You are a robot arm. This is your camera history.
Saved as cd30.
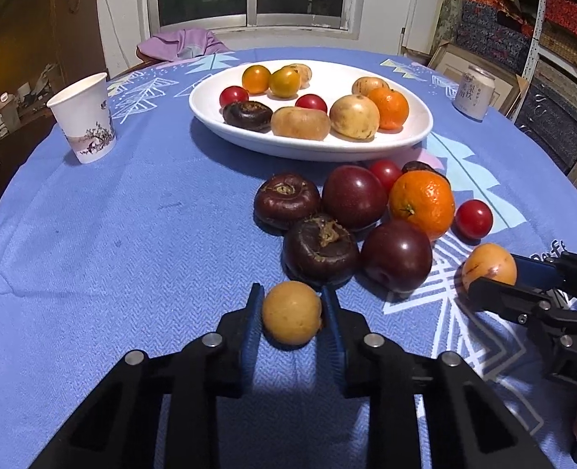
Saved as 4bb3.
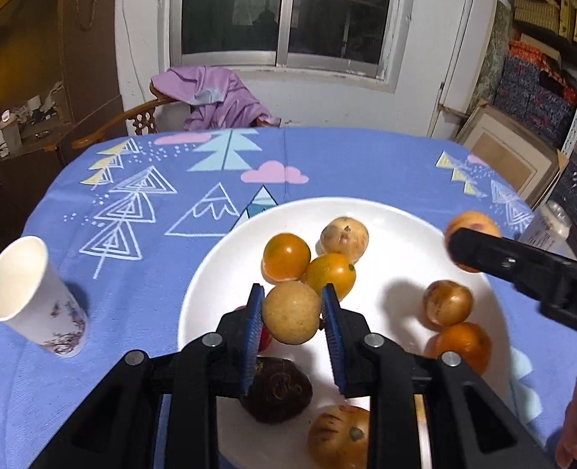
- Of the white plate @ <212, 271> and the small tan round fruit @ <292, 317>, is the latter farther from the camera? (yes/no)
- No
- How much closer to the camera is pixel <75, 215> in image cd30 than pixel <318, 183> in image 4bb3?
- 0.169 meters
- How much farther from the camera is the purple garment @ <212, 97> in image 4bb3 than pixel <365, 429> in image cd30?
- 0.697 meters
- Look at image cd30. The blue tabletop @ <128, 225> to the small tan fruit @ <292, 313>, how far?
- 0.132 meters
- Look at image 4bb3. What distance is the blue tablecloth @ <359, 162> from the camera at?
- 0.374 meters
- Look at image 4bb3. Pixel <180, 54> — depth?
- 0.978 meters
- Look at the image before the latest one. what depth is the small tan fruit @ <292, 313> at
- 0.103 meters
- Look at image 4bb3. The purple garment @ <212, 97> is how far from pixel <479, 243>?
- 0.913 meters
